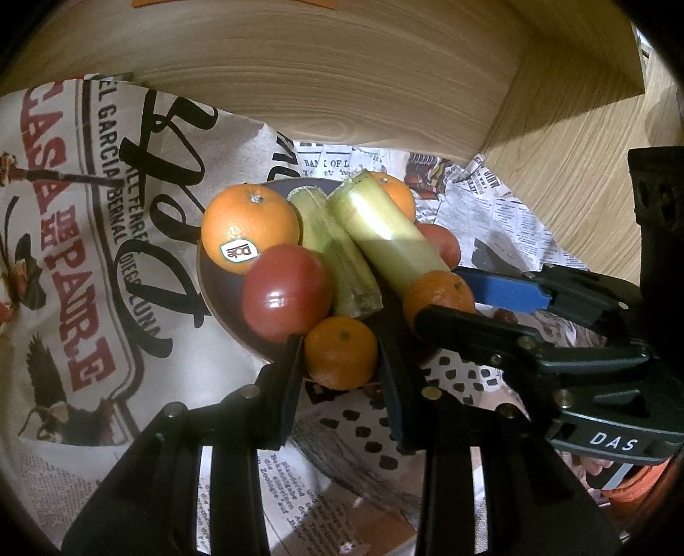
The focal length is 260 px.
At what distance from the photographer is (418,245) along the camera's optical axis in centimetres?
15.1

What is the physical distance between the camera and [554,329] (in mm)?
213

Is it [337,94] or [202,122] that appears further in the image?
[337,94]

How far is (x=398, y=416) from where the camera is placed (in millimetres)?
73

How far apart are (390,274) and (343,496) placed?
128mm

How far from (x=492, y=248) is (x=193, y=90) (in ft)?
1.249

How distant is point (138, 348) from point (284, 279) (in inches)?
4.14

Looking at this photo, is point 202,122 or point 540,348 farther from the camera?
point 202,122

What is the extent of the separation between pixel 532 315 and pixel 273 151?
32.3 cm

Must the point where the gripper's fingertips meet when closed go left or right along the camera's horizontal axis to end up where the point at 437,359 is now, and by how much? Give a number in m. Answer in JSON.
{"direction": "right", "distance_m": 0.065}

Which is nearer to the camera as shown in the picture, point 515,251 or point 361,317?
point 361,317

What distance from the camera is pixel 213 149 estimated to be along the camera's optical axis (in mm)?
187

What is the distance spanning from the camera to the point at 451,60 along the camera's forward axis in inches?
9.57

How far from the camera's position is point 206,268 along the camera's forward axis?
5.69 inches

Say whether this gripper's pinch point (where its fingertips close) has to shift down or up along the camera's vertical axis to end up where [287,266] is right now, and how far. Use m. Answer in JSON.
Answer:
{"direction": "up", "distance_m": 0.039}

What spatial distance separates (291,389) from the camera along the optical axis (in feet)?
0.279

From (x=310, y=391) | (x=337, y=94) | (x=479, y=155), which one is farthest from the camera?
(x=479, y=155)

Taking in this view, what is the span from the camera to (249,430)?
60mm

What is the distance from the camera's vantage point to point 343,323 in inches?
4.48

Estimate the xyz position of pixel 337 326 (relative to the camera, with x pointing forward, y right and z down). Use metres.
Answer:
(0.112, -0.002, 0.022)

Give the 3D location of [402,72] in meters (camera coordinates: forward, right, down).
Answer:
(0.247, 0.073, -0.250)

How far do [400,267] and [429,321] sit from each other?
0.051 meters

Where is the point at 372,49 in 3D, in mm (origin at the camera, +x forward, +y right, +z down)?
(214, 34, -254)

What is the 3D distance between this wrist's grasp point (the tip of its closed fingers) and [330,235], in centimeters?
6.7

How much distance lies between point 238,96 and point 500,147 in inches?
15.84

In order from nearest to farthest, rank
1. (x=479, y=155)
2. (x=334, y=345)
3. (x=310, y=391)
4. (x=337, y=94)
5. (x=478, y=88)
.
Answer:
(x=334, y=345)
(x=310, y=391)
(x=337, y=94)
(x=478, y=88)
(x=479, y=155)

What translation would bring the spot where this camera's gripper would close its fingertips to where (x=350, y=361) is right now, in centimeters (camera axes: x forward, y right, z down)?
(-2.7, 0.3, 0.0)
